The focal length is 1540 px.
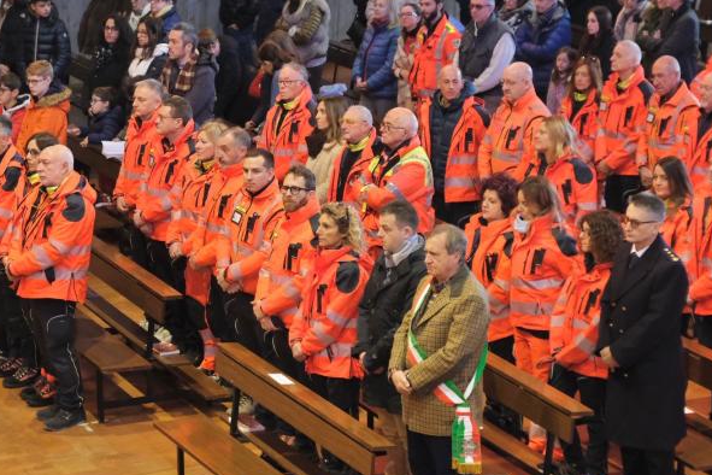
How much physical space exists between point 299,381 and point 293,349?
53 centimetres

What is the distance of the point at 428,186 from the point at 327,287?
74.0 inches

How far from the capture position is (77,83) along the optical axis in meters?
17.1

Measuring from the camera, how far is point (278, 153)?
1169 centimetres

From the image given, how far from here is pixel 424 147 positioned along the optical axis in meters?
11.8

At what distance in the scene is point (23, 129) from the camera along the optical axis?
12.5 m

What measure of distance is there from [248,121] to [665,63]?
403 cm

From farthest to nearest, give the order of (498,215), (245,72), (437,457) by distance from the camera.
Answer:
(245,72), (498,215), (437,457)

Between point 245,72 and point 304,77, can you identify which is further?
point 245,72

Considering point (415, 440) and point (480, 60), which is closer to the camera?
point (415, 440)

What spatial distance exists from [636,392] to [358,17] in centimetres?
931

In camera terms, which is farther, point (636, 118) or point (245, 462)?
point (636, 118)

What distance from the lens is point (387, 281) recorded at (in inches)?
313

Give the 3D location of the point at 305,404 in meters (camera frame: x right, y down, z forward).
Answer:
(-0.27, 0.88, 8.06)

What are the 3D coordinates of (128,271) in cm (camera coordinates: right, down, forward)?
(-154, 23, 1040)

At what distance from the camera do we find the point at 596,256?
8295mm

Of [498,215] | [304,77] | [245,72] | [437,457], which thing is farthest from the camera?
[245,72]

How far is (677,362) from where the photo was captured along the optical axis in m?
8.02

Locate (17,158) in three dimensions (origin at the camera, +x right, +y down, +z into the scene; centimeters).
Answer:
(-229, -53, 1040)

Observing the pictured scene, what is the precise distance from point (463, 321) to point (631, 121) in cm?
506

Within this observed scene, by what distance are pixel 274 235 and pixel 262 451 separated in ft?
4.21

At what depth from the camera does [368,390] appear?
317 inches

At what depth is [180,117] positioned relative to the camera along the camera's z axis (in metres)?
10.7
